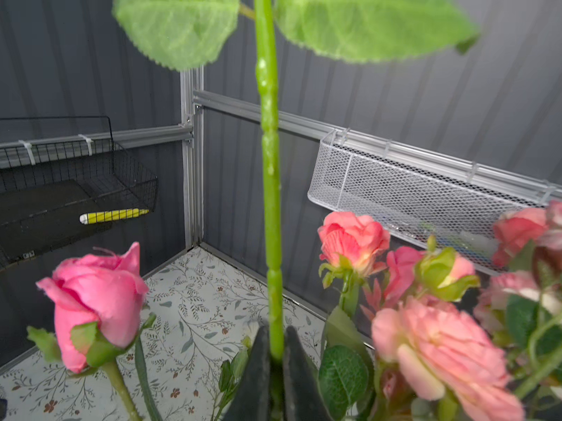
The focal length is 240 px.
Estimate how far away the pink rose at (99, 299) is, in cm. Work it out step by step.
Actual span: about 5.0 cm
Edges: (85, 255), (115, 345)
Span in pixels = sqrt((115 - 85)^2 + (345 - 255)^2) = 95 px
Distance = focal length * actual span / span in pixels = 240 * 5.0 / 95 = 12.6 cm
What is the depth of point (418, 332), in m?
0.131
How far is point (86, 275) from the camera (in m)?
0.128
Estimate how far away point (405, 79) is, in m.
0.425
